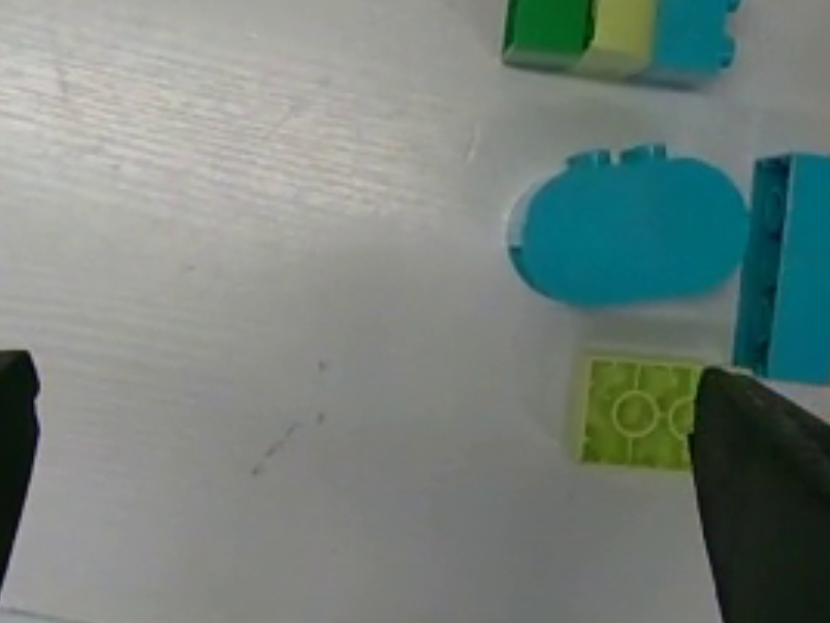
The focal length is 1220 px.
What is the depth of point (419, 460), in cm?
36.1
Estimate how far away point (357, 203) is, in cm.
35.9
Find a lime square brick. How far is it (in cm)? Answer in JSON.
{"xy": [645, 404], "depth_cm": 34.4}
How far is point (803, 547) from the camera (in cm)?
10.7
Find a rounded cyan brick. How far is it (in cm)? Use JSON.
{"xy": [630, 227], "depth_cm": 33.2}
